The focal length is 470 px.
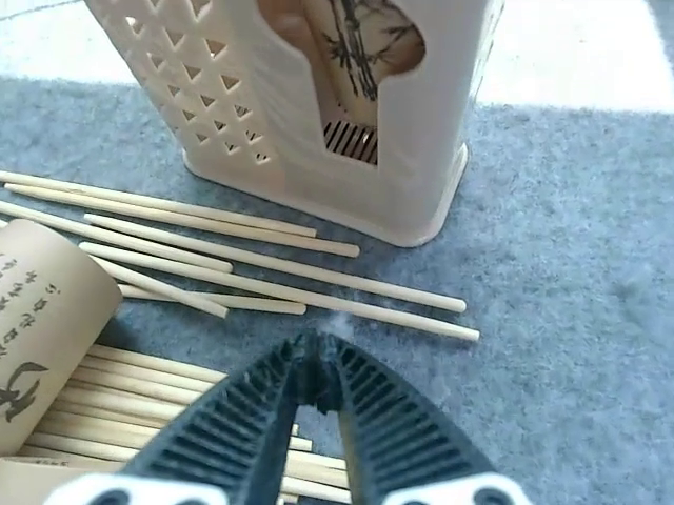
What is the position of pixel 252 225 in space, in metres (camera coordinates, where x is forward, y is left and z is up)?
(0.234, 0.048, 0.013)

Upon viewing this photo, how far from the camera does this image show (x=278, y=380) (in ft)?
0.348

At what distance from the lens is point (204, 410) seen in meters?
0.094

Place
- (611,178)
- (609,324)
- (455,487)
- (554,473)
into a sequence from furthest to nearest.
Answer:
1. (611,178)
2. (609,324)
3. (554,473)
4. (455,487)

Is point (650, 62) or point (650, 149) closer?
point (650, 149)

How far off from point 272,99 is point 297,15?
1.45 inches

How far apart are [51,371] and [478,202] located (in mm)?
197

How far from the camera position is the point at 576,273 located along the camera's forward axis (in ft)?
0.720

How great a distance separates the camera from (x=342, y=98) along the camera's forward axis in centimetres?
16.3

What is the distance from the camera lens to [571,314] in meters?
0.212

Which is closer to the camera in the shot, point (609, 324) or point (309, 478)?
point (309, 478)

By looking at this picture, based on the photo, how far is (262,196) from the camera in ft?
0.793

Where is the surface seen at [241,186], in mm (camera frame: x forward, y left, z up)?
(243, 55, 34)

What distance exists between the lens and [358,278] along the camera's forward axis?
21.9 cm

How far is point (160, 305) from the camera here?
223 millimetres

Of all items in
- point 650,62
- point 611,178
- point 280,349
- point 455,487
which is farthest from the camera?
point 650,62

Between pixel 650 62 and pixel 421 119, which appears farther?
pixel 650 62

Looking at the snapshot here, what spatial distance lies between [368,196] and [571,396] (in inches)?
4.68

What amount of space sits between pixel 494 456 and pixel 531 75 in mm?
203

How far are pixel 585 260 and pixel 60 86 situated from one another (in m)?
0.306

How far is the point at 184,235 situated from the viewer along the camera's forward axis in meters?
0.237

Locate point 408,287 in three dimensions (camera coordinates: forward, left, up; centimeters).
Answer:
(22.0, -2.7, -1.6)

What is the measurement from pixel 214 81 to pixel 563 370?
18.2 cm
